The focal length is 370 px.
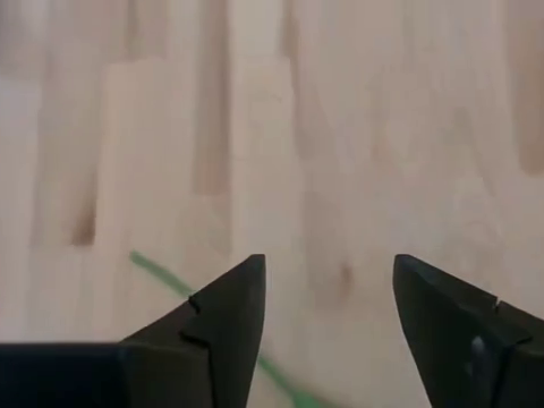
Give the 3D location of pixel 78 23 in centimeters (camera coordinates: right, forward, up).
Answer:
(-14.4, 28.1, 13.5)

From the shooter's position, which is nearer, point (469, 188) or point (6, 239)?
point (469, 188)

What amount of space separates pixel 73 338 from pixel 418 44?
0.990 ft

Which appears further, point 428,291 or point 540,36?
point 540,36

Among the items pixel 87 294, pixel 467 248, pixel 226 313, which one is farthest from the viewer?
pixel 87 294

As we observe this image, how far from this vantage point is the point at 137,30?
0.897 feet

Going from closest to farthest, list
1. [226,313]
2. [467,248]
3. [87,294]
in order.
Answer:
[226,313] → [467,248] → [87,294]

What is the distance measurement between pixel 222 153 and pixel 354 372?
0.530 feet

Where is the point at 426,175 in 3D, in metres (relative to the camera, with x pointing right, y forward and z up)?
(0.099, 0.229, 0.018)

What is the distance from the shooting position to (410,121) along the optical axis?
0.774ft

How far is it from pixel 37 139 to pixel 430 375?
29.0 cm

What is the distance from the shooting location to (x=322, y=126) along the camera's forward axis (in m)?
0.243

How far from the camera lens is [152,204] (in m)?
0.251

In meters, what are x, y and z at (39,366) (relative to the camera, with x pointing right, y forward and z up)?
(-0.023, 0.037, -0.016)

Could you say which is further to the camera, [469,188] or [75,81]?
[75,81]

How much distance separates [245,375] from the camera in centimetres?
8.2

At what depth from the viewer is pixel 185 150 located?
25.4 cm

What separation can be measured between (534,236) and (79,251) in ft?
0.961

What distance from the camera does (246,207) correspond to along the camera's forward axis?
242mm

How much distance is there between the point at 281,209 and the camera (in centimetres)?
23.8

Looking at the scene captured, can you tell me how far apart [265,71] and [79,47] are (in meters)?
0.141

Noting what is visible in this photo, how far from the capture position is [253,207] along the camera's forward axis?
241 mm

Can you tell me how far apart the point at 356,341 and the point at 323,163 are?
113mm
